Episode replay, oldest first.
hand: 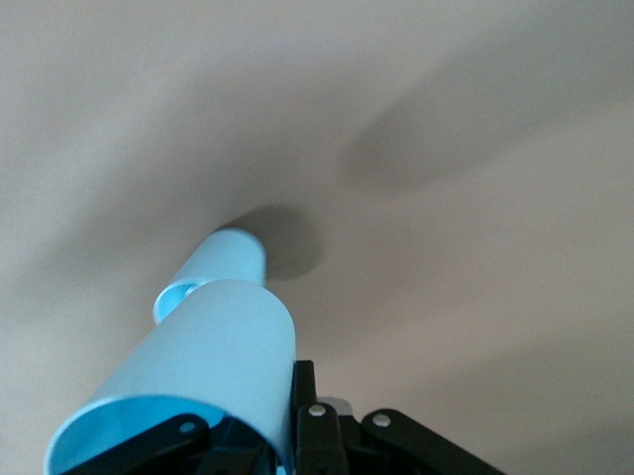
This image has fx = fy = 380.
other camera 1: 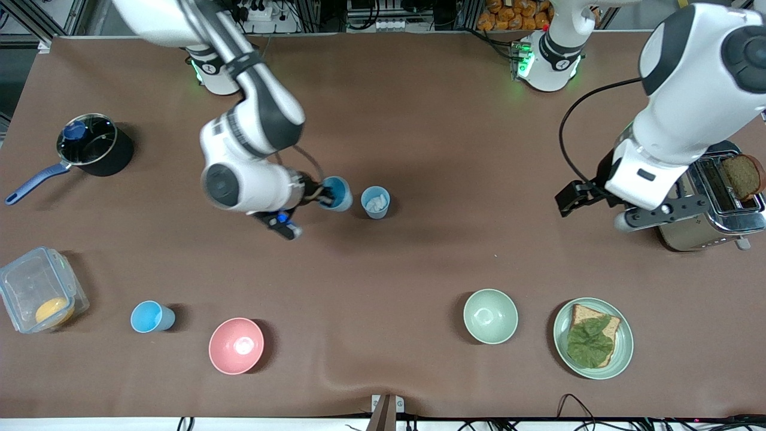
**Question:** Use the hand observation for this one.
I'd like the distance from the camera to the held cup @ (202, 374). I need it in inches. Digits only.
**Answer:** 4.6

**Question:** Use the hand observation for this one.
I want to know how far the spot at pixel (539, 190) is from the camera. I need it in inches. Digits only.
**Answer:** 11.5

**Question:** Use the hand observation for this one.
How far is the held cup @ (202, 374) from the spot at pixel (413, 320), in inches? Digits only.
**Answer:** 11.1

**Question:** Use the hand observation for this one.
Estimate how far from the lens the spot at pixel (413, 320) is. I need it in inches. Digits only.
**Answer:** 14.5

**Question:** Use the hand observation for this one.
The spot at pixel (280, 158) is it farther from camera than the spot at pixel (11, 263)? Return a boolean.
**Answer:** false

